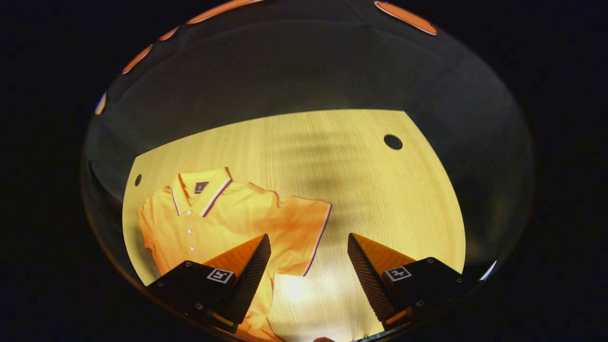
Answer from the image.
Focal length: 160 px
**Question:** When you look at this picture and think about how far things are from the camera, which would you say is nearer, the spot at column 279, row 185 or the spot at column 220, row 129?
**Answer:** spot at column 279, row 185

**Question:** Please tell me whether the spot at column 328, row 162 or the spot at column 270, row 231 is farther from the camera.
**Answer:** spot at column 328, row 162

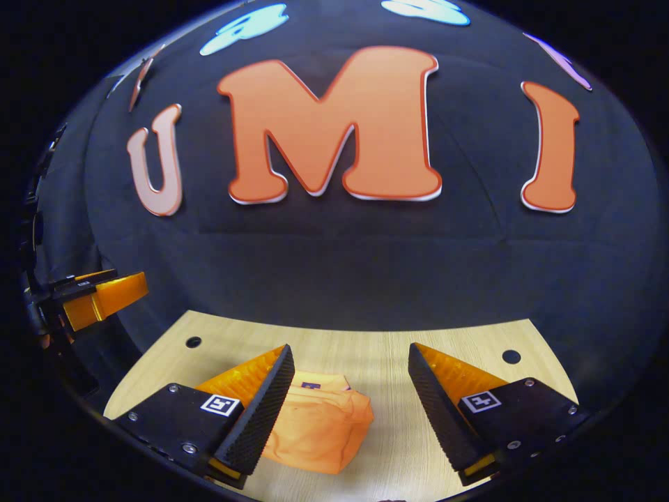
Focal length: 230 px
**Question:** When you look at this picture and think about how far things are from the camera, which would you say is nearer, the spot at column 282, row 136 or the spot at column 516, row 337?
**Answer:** spot at column 282, row 136

